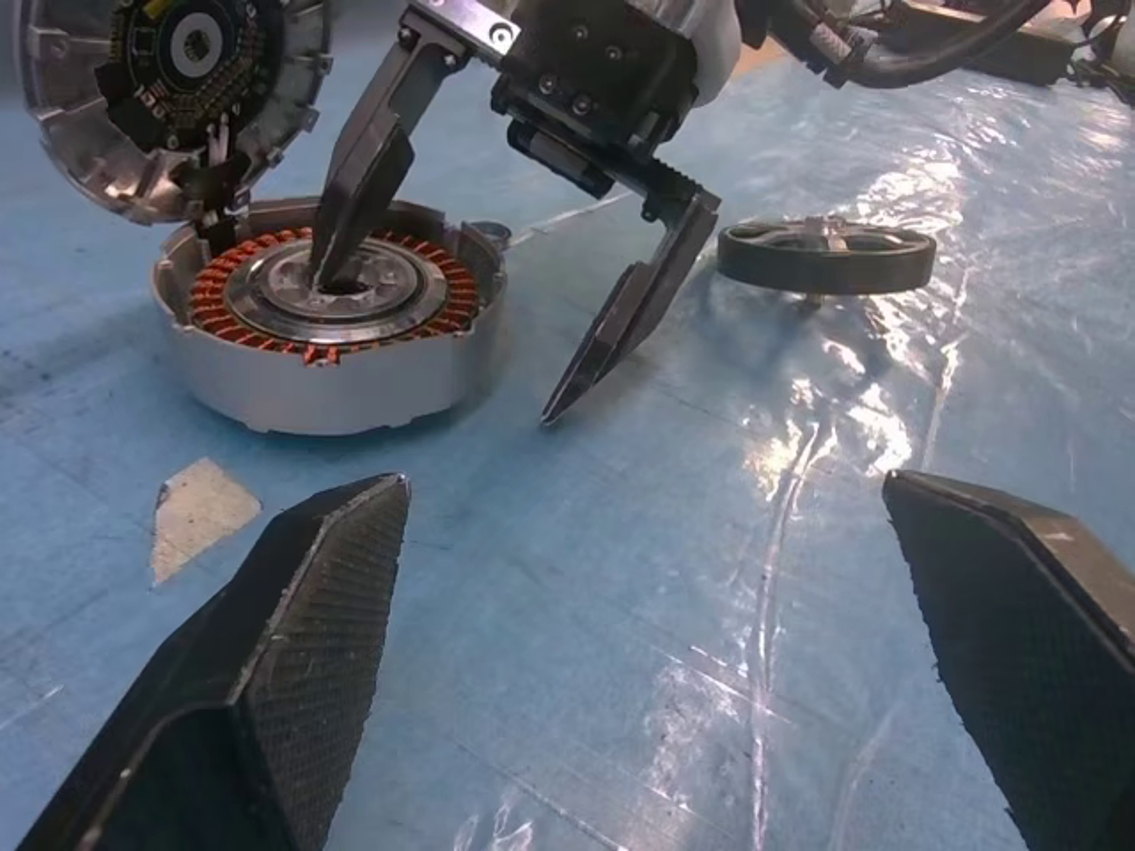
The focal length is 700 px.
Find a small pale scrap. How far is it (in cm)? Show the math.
Position in the image: (203, 513)
Endpoints: (151, 540), (239, 480)
Size in pixels = √((239 − 151)² + (540 − 480)²) = 107 px
Real size ≈ 2.4 cm
Distance from the camera = focal length × real size / size in pixels = 700 × 2.4 / 107 = 15.7 cm
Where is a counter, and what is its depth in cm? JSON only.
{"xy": [745, 585], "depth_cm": 16.8}
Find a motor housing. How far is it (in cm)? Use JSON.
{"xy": [330, 330], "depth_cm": 17.8}
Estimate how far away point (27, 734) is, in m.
0.12
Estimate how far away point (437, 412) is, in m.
0.20
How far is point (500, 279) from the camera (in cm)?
20.0
